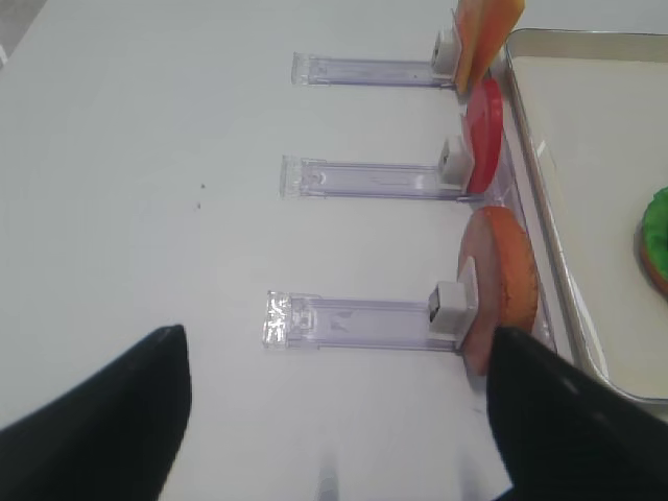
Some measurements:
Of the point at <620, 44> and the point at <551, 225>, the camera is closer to the point at <551, 225>.
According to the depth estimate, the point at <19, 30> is fifty-three centimetres from the camera.
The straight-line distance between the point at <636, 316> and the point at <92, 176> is forty-one centimetres.
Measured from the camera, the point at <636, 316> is thirty-five centimetres away.
